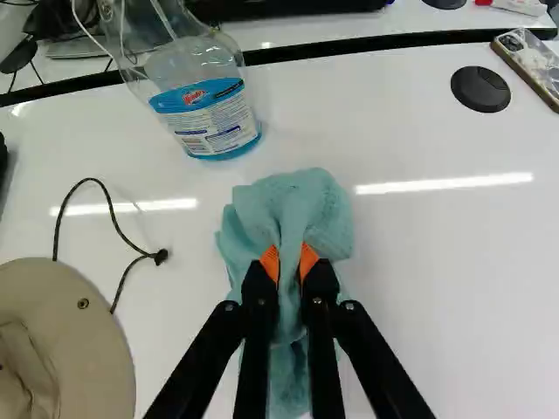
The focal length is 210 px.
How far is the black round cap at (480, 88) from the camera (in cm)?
30.5
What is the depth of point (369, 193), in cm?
27.6
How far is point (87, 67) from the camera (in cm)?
35.7
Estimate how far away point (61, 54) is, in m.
0.36
